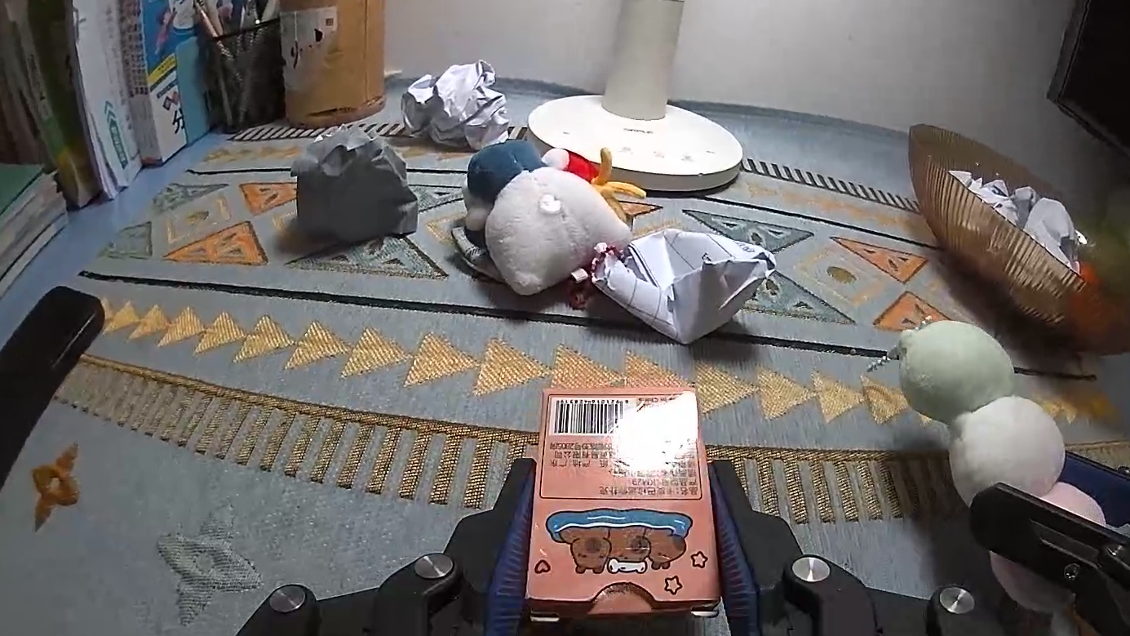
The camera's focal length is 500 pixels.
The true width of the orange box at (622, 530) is 1.5 in.
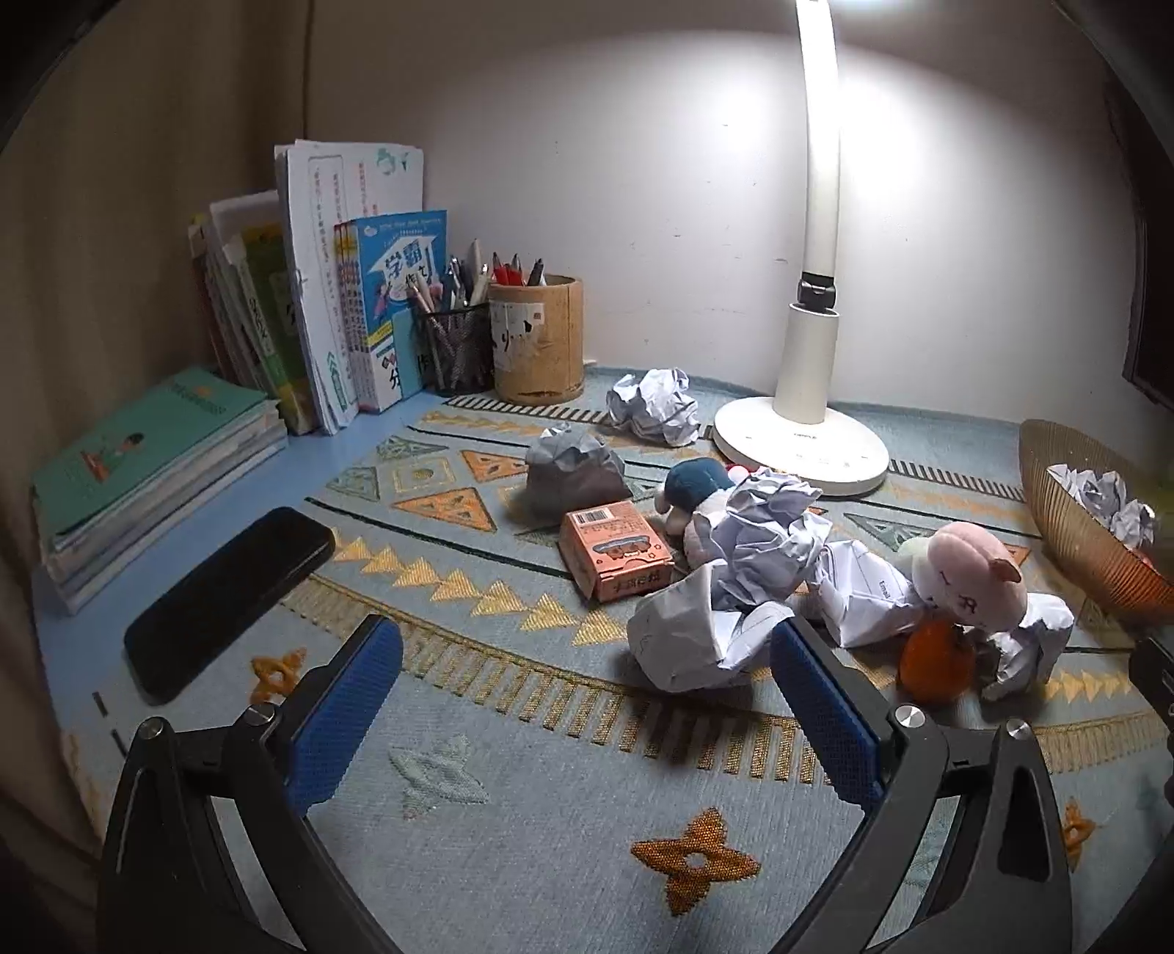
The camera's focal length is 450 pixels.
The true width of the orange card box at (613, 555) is 2.0 in.
